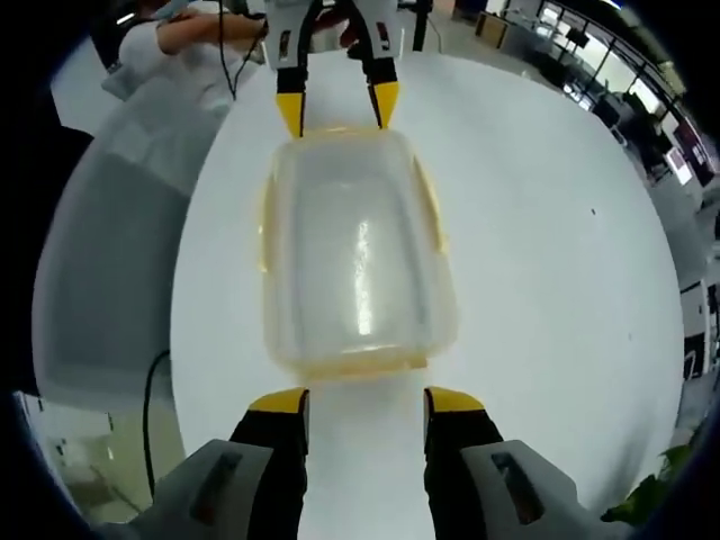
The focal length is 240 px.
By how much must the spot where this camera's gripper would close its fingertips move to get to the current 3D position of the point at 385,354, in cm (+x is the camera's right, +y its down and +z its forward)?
(0.6, 0.9, 6.1)

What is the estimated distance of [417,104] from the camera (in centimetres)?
28.8

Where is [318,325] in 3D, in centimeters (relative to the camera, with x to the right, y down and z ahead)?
(-3.8, 4.2, 19.6)

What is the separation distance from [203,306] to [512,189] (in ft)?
1.230

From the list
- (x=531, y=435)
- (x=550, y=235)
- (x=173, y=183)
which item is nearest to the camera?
(x=531, y=435)

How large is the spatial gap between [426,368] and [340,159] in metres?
0.233

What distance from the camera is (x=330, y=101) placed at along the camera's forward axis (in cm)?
28.7

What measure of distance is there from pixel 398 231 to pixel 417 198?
45 mm

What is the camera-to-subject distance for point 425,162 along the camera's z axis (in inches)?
9.75

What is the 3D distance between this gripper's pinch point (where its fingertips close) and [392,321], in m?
0.072

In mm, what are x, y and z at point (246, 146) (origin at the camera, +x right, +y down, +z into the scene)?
(-159, -176, 262)

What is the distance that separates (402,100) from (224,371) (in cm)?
41.8

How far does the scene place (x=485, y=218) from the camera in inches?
8.91

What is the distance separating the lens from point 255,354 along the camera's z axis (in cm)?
18.8

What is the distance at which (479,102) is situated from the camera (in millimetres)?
302

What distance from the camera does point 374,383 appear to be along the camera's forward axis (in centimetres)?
18.2

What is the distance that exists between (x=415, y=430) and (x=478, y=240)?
0.188 m

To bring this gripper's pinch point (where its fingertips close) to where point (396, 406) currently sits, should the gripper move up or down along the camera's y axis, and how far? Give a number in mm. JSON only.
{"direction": "down", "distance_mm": 53}

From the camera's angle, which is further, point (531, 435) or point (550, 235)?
point (550, 235)

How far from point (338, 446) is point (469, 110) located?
0.472 metres

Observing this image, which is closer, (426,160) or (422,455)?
(422,455)

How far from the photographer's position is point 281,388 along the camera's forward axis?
0.590 feet

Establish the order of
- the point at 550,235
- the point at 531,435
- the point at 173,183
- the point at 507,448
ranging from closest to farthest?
the point at 507,448
the point at 531,435
the point at 550,235
the point at 173,183

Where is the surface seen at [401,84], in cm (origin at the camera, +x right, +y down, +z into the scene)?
(6.3, -32.6, 30.8)

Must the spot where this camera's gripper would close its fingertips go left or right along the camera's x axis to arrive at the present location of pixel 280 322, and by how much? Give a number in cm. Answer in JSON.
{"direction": "left", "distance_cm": 8.4}

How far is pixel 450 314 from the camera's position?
0.198 m
